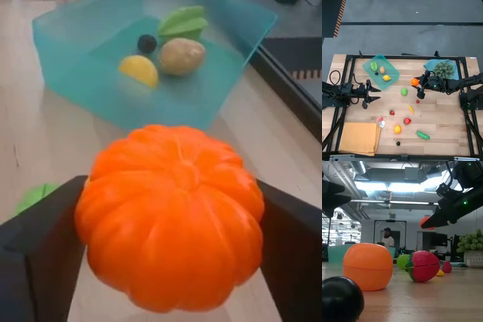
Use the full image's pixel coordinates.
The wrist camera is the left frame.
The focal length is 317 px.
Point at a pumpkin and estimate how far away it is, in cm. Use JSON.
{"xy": [169, 214], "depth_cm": 7.6}
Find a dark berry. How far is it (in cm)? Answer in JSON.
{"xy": [147, 44], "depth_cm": 38.9}
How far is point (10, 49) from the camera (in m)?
0.362
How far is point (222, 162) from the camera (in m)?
0.091
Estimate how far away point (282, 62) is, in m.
2.091
